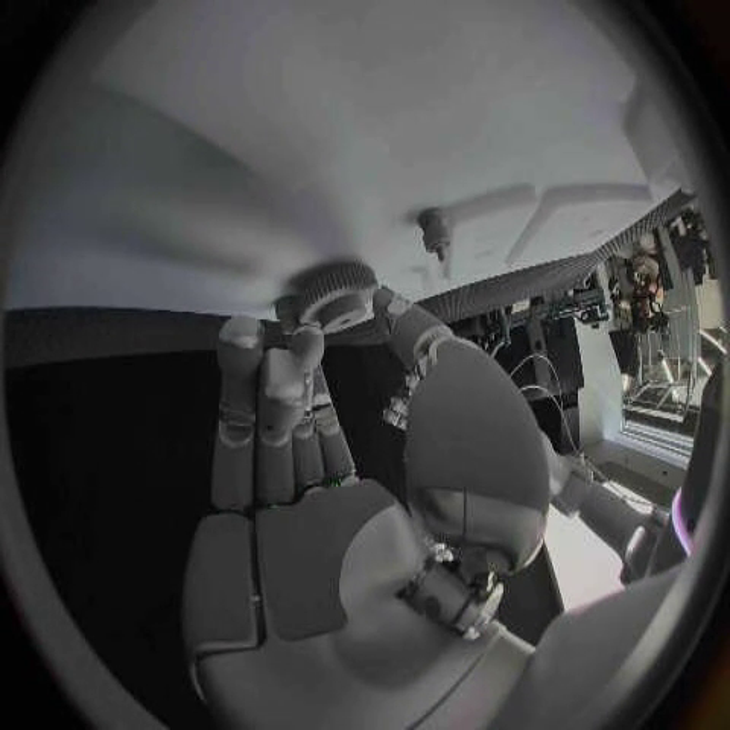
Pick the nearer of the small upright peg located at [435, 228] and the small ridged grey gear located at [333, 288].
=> The small upright peg is nearer the lens.
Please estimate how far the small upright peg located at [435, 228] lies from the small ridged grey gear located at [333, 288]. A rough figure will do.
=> It comes to 6 centimetres.
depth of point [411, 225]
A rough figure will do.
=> Its depth is about 10 centimetres.
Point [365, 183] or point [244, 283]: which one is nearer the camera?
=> That would be point [365, 183].
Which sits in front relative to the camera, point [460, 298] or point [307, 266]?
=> Closer: point [307, 266]
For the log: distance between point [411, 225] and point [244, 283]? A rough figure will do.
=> About 10 centimetres apart.
